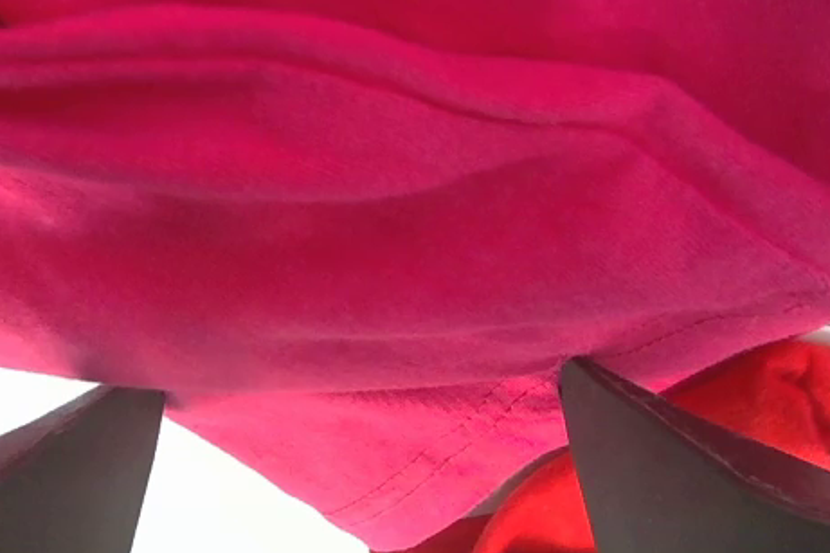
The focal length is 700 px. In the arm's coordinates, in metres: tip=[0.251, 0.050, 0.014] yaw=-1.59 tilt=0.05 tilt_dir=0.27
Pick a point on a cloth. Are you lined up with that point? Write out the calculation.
Cloth: pixel (366, 126)
Spot straight below the gripper: (359, 380)
Error right in the picture ≈ 0.002 m
Error up in the picture ≈ 0.064 m
Picture right, in the arm's axes = (cos(yaw), sin(yaw)) = (cos(-1.59), sin(-1.59)) = (-0.019, -1.000)
Picture up, in the arm's axes = (-sin(yaw), cos(yaw)) = (1.000, -0.019)
Move = error right * picture right + error up * picture up = 0.002 * (-0.019, -1.000) + 0.064 * (1.000, -0.019) = (0.064, -0.003) m
New position = tip + move = (0.251, 0.050) + (0.064, -0.003) = (0.315, 0.047) m
Distance to move = sqrt(0.064^2 + (-0.003)^2) = 0.064 m
Lined up (within 0.02 m)? 0.064 >= 0.02, so no
